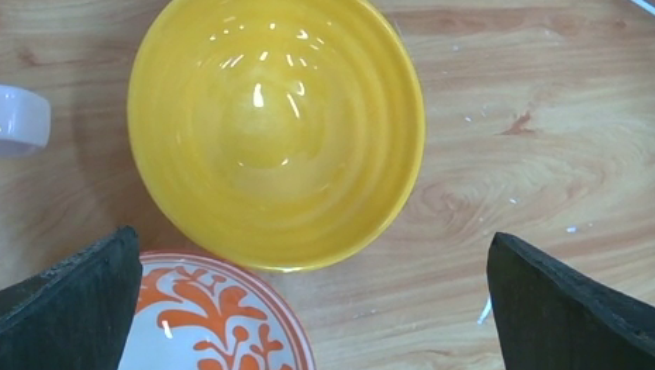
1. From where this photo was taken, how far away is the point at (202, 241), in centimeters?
22.6 cm
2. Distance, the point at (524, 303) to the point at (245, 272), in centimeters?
12.1 cm
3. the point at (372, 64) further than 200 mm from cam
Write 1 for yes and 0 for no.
1
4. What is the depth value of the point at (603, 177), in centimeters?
37.8 cm
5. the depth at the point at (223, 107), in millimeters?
265 mm
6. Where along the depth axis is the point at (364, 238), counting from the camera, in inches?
10.0 in
